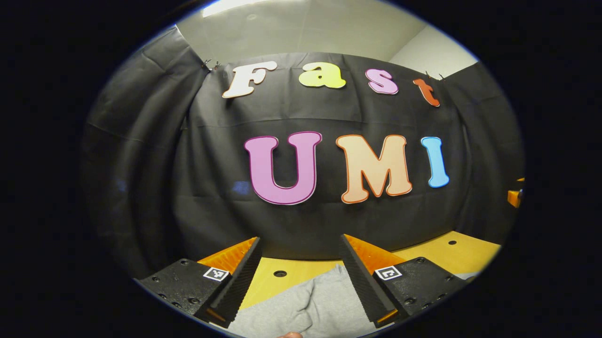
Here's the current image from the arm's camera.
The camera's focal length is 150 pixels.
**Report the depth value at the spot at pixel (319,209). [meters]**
Approximately 0.566 m.

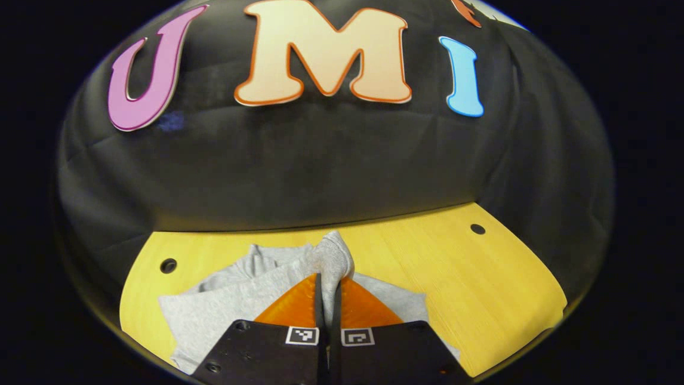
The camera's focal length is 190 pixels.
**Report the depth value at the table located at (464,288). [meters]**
Approximately 0.293 m.

